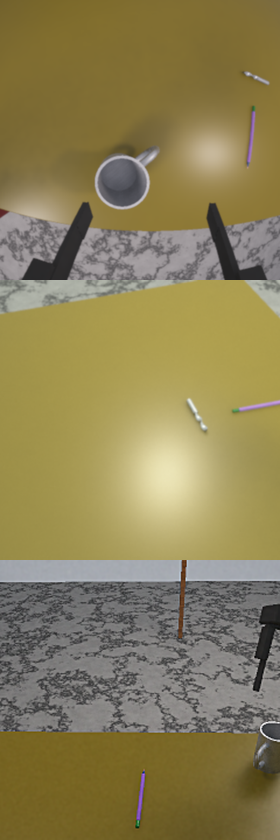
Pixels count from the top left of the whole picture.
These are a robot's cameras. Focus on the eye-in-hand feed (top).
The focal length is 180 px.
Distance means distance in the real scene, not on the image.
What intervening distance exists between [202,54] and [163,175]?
0.263m

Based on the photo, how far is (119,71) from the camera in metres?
0.300

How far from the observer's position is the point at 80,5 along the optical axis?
0.950 feet

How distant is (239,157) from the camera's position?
0.337 metres

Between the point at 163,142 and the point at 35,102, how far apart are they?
23.8 centimetres

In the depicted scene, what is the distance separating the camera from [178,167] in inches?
12.26

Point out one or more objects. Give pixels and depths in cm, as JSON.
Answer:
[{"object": "pen", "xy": [251, 135], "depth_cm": 33.8}, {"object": "mug", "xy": [124, 179], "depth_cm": 29.0}]

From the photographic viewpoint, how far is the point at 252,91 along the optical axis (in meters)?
0.352

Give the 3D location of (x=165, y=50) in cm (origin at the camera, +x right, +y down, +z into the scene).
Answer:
(4.7, -17.6, 31.7)

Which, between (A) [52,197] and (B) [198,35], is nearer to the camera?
(A) [52,197]

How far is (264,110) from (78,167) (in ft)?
1.416

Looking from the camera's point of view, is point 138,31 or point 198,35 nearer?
point 138,31

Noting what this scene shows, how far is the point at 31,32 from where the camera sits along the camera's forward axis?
27.1cm

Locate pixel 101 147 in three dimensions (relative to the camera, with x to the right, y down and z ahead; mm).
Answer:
(-64, 12, 290)

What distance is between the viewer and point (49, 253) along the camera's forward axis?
2.983 feet

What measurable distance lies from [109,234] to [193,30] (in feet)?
3.599

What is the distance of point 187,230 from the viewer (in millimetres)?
1074

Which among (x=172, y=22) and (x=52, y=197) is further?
(x=172, y=22)
